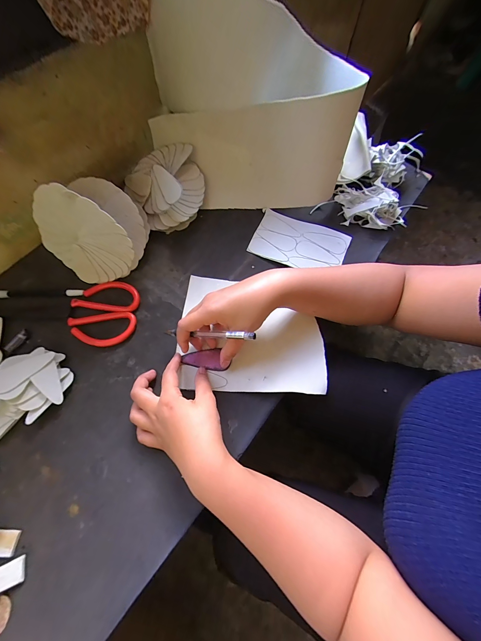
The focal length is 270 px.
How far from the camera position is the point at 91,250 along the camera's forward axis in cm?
36.5

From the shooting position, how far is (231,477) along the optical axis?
0.840 ft

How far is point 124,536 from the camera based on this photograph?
280mm

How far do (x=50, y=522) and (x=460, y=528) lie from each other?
38.5 cm

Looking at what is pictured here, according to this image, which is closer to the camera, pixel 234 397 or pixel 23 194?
pixel 234 397

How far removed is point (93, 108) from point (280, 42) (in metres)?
0.29

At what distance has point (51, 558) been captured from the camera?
0.27 meters

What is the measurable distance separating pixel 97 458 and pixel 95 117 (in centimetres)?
47.8

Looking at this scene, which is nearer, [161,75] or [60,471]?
[60,471]

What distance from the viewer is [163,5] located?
351 mm

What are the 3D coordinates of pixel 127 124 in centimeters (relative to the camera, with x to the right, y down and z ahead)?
(-18.7, -32.4, 44.1)

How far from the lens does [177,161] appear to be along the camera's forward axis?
1.423 ft

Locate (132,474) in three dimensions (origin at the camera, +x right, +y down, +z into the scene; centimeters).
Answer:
(-12.4, 17.7, 30.6)

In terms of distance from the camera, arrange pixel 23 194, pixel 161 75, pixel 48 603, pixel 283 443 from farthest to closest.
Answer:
1. pixel 283 443
2. pixel 161 75
3. pixel 23 194
4. pixel 48 603

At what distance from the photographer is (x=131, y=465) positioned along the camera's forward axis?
309mm

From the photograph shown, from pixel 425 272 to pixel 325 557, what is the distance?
0.34 meters

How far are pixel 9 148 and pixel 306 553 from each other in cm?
57.2

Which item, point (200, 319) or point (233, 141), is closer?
point (200, 319)

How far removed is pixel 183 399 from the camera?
0.30 m

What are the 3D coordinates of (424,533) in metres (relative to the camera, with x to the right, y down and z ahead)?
(0.155, 0.180, 0.224)

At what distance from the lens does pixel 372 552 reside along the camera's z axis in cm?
26.9

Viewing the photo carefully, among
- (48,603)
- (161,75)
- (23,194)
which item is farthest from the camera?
(161,75)

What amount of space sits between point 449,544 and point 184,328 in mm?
300
